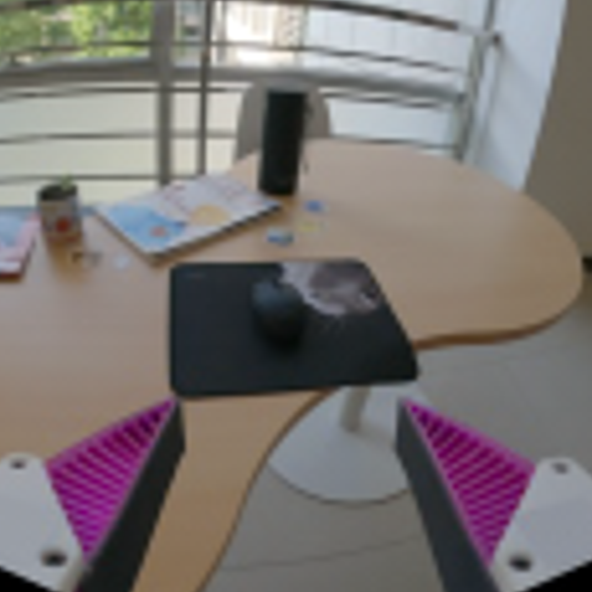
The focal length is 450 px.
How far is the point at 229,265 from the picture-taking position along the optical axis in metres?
0.665

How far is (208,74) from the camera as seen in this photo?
172.9cm

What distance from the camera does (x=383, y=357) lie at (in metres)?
0.544

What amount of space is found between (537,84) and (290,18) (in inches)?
45.48

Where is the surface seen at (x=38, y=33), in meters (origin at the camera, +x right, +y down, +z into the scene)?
(-1.136, -1.109, 1.477)

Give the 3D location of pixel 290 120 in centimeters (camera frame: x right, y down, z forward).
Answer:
(-0.9, -32.1, 78.8)

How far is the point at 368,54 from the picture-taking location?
180.5 cm

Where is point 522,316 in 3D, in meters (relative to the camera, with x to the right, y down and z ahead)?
(0.349, 0.040, 0.636)

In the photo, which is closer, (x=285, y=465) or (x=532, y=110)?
(x=285, y=465)

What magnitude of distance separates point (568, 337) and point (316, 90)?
1.551 meters

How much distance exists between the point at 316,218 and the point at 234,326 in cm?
33.3

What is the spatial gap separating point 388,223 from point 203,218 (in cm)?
34.2

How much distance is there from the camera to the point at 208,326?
552 mm

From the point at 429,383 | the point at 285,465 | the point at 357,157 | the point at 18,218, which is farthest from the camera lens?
the point at 429,383

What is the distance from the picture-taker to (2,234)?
2.106ft

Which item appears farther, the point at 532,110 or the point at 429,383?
the point at 532,110

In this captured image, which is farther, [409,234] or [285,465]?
[285,465]

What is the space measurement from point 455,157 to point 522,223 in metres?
1.490

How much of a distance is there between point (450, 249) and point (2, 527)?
2.599ft

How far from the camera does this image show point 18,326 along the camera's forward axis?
0.499m

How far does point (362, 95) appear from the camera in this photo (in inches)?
79.39

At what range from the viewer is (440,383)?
5.047 feet

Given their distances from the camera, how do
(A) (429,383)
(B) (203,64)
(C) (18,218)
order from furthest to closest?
1. (B) (203,64)
2. (A) (429,383)
3. (C) (18,218)
